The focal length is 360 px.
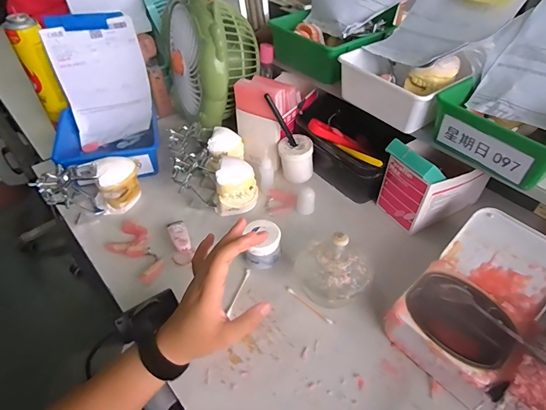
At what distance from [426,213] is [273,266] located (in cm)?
23.2

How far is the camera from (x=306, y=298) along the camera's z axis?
45.2 cm

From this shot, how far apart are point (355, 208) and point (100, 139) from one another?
496mm

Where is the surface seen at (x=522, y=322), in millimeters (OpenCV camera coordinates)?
(272, 128, 377)

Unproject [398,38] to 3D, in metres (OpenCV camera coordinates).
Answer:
(0.186, -0.246, 0.521)

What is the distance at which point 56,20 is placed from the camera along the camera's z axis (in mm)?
613

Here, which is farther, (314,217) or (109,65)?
(109,65)

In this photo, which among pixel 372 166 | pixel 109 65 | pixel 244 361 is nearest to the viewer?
pixel 244 361

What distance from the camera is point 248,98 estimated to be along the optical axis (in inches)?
22.70

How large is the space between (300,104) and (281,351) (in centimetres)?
40.7

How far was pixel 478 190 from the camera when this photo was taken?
0.560 metres

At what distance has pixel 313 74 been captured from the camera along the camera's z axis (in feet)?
1.959

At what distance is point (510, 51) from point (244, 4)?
0.454m

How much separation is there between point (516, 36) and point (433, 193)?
222 millimetres

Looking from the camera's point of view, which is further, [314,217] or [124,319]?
[314,217]

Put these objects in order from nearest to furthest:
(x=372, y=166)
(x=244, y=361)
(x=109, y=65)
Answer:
1. (x=244, y=361)
2. (x=372, y=166)
3. (x=109, y=65)

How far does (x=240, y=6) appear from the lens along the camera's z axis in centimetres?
66.7

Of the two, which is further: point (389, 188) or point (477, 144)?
point (389, 188)

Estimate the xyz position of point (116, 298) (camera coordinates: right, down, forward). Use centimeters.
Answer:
(-19.9, 11.9, 46.1)

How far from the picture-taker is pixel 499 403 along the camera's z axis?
1.039ft

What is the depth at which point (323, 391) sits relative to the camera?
0.375 m

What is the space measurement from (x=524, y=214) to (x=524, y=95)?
0.243m

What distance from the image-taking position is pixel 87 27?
62.7cm
